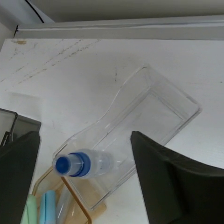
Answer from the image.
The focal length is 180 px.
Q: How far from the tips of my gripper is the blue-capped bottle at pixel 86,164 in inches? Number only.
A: 2.6
